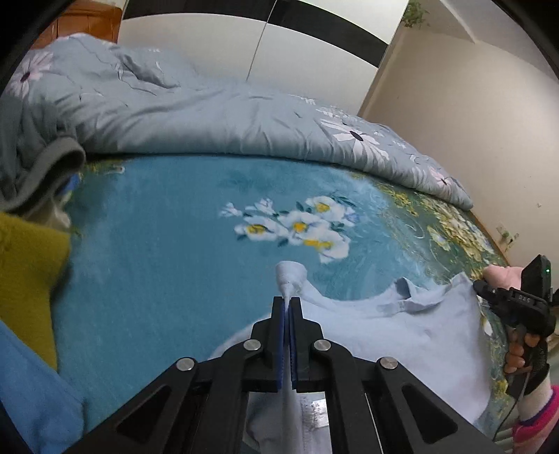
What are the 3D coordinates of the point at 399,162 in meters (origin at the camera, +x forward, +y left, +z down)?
(0.553, -0.356, -0.252)

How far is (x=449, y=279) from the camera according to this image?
33.7 cm

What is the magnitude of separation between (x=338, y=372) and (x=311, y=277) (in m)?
0.192

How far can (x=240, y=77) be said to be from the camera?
1157mm

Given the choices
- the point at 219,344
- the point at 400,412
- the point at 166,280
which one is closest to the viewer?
the point at 400,412

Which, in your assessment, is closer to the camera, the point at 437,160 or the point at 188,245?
the point at 188,245

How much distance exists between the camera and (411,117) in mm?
2086

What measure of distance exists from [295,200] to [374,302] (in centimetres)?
20.3

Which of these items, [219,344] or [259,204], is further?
[259,204]

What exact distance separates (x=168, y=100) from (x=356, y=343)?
0.583 m

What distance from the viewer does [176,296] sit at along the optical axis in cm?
18.5

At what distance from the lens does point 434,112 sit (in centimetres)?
174.3

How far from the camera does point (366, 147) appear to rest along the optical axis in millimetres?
499

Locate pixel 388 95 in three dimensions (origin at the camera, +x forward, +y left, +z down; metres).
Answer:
(2.332, -1.562, -2.220)

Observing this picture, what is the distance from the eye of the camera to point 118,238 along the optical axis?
202mm

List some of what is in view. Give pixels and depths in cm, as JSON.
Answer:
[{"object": "floral blanket", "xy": [168, 244], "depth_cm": 22.2}, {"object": "pale blue shirt", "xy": [412, 335], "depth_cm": 21.0}]

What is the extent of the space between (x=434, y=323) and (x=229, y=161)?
1.448ft

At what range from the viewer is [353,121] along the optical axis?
2.747 feet
